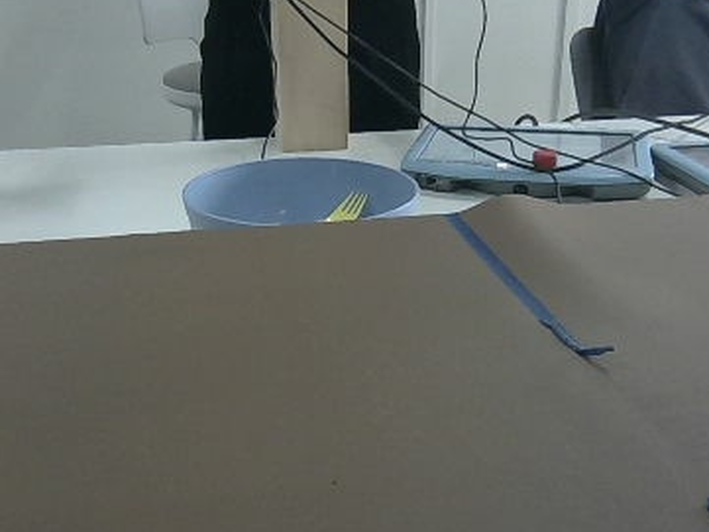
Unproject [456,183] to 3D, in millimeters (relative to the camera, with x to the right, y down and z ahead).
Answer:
(119, -96, 1064)

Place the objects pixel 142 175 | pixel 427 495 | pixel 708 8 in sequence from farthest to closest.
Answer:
pixel 708 8, pixel 142 175, pixel 427 495

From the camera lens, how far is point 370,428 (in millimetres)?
409

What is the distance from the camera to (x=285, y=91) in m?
1.219

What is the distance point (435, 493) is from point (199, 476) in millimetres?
97

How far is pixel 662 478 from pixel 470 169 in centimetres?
71.8

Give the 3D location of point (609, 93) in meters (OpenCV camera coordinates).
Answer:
(0.475, -0.322, 1.688)

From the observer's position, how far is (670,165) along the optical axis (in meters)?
1.096

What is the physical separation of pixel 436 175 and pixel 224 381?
0.658 m

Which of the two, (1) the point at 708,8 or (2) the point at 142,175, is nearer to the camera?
(2) the point at 142,175

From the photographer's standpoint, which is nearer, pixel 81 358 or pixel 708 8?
pixel 81 358

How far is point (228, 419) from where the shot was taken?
0.418 meters

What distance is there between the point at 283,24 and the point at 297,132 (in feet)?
0.472

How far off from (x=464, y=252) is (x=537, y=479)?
0.258 metres

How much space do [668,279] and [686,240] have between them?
7.6 cm

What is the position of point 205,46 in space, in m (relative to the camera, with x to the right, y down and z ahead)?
(-0.241, -0.356, 1.482)

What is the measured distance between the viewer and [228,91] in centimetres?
139.5

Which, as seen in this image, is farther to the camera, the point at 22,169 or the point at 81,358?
the point at 22,169

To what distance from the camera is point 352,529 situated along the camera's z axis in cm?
34.4

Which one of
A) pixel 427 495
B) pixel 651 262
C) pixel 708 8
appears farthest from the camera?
pixel 708 8

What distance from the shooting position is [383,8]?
1320 mm

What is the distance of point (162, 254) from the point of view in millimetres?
609

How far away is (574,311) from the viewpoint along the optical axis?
52.3 centimetres
